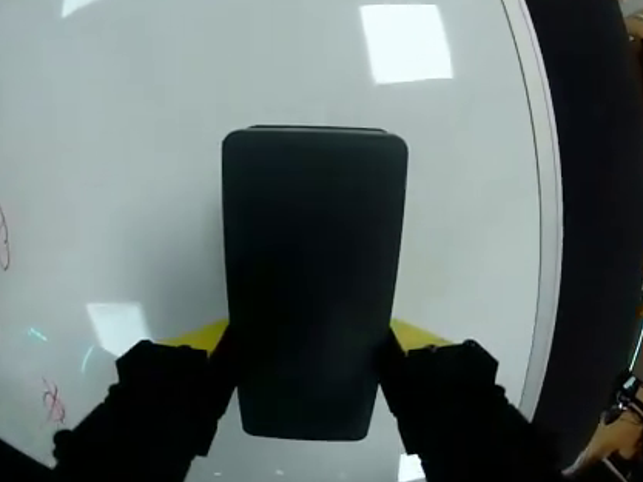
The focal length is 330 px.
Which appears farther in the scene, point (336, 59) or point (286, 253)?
point (336, 59)

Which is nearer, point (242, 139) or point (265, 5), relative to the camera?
point (242, 139)

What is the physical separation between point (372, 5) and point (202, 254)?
14.1 centimetres

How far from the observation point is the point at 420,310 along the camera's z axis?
15.2 cm

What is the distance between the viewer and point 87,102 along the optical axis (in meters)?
0.12

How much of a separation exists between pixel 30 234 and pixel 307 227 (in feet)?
0.60

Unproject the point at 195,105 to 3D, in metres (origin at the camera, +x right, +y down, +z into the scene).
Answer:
(-0.056, -0.060, 0.128)

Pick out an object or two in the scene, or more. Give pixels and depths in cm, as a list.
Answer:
- eraser (312, 279): 9.4 cm

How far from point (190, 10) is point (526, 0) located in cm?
18.2

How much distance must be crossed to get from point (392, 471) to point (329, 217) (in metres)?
0.20

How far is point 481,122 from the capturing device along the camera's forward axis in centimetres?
13.2

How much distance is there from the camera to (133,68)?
12.2cm

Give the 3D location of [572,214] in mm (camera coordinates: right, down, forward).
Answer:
(145, -10, 146)

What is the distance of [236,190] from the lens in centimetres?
8.7

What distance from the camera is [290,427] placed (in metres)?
0.11

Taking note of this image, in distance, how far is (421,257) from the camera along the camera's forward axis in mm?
146

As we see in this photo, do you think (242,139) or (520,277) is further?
(520,277)

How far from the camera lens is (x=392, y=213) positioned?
0.09m
